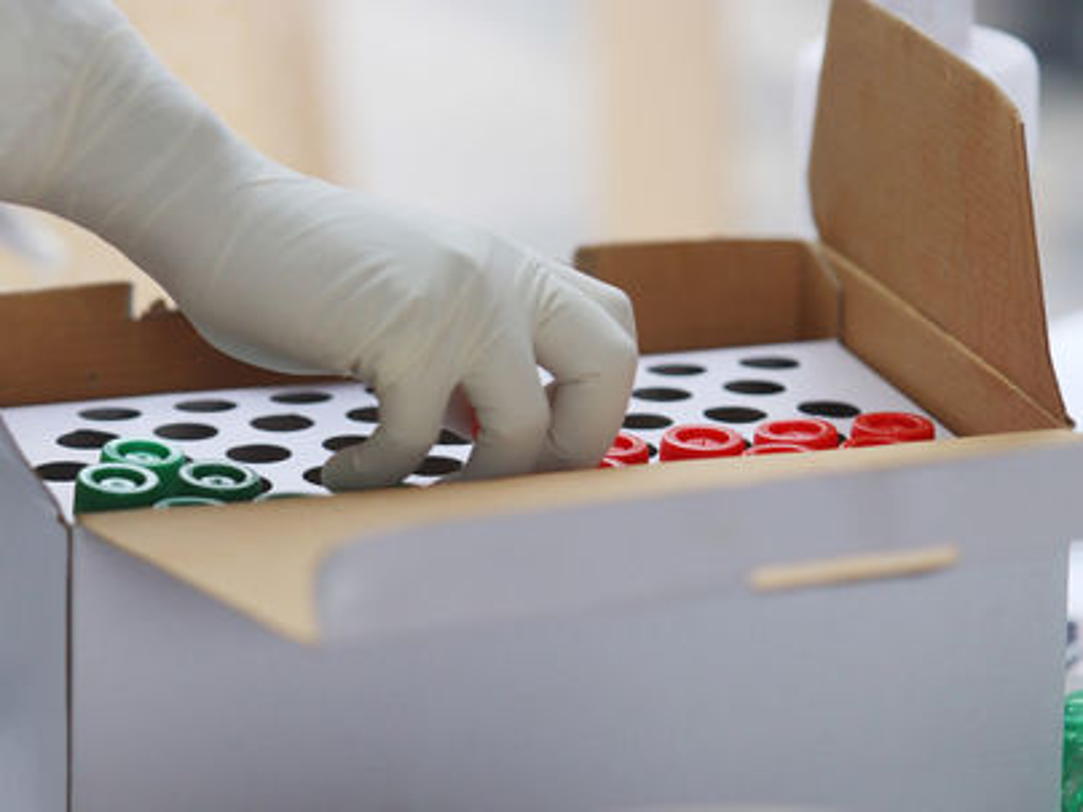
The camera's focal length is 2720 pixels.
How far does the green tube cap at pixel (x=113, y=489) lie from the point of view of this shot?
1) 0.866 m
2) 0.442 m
2
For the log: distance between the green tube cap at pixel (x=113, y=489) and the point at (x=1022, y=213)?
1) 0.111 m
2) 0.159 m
2
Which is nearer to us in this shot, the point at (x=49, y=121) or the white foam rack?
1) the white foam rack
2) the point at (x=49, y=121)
2
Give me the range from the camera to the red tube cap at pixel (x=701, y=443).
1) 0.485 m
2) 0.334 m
1
